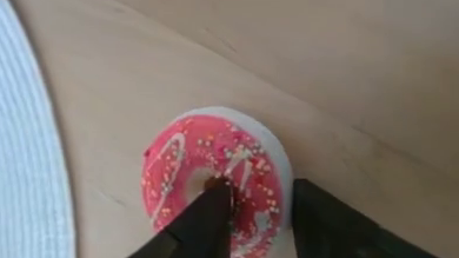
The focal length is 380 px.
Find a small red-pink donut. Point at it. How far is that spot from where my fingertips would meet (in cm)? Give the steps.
Where the fingertips would meet: at (269, 200), depth ≈ 10.9 cm
Small red-pink donut: at (213, 145), depth ≈ 10.6 cm
Ahead = object depth − fingertip depth = 10.6 − 10.9 = -0.3 cm
Right of the fingertips ≈ -1.6 cm
Down from the fingertips ≈ -1.6 cm
Straight-line distance = √(ahead² + right² + down²) = √((-0.3)² + (-1.6)² + (-1.6)²) = 2.3 cm
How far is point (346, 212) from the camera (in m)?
0.084
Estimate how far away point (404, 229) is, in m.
0.104
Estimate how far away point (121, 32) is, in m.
0.141
